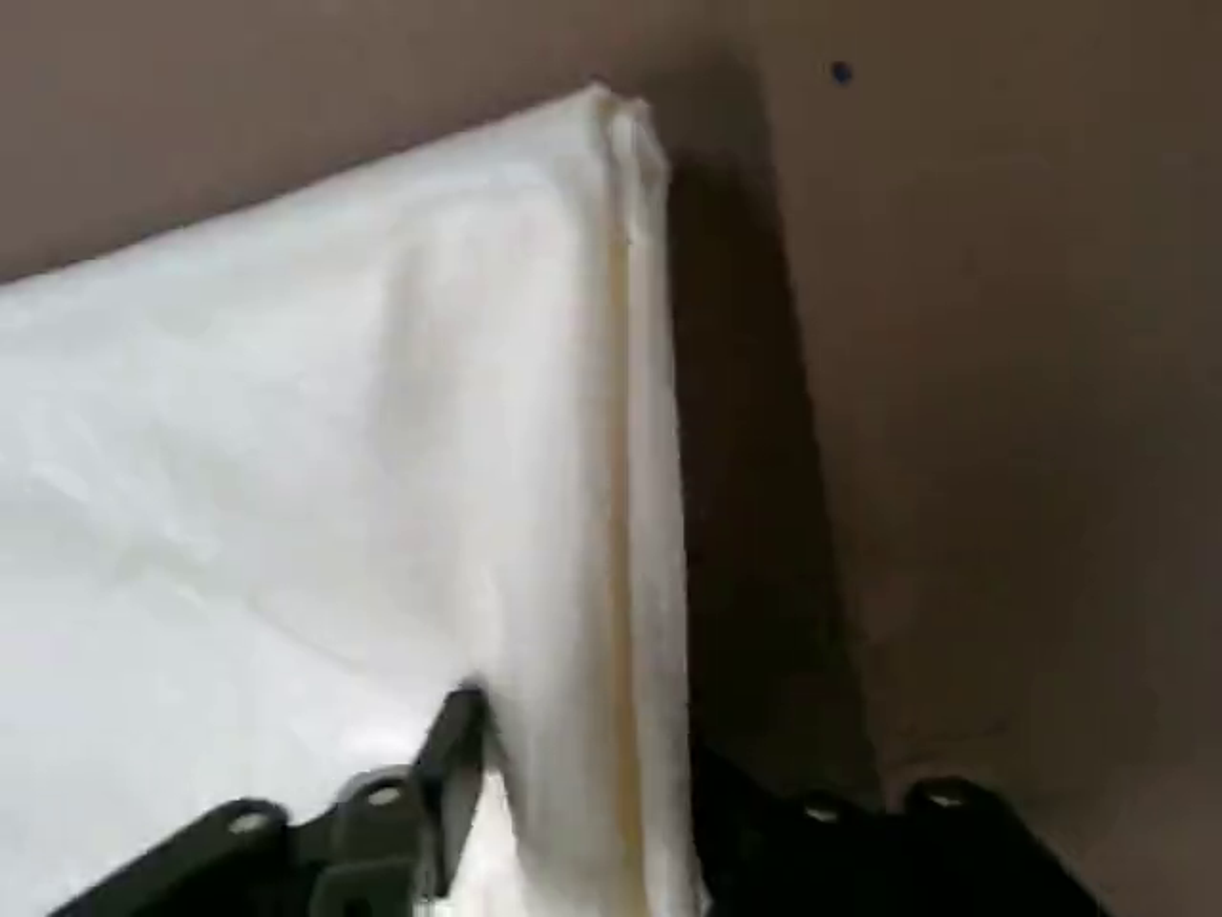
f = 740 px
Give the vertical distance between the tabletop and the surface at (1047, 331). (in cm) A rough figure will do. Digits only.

0

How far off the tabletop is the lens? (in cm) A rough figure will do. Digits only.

12

